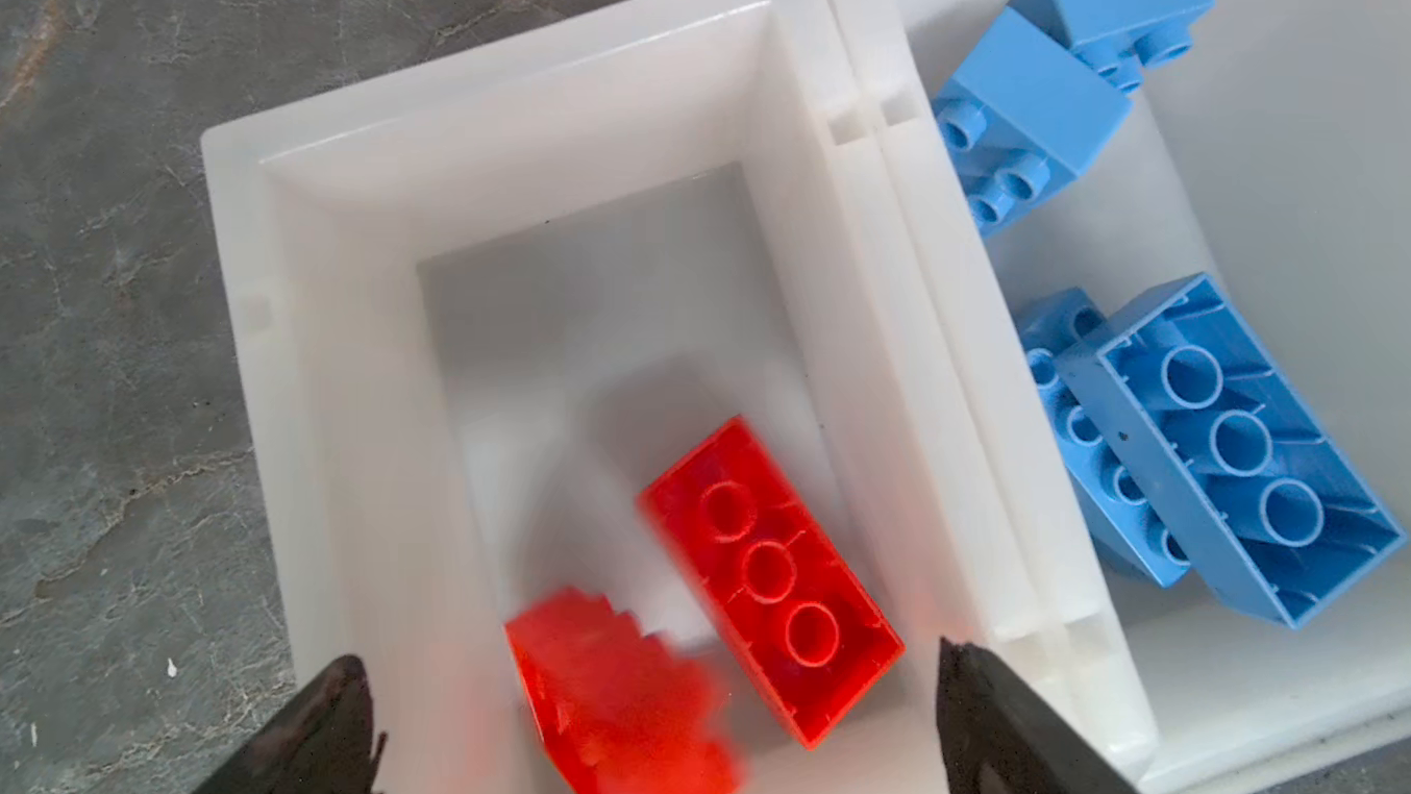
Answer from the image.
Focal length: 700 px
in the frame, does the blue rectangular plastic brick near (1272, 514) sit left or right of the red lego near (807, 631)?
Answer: right
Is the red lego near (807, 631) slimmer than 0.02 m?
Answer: no
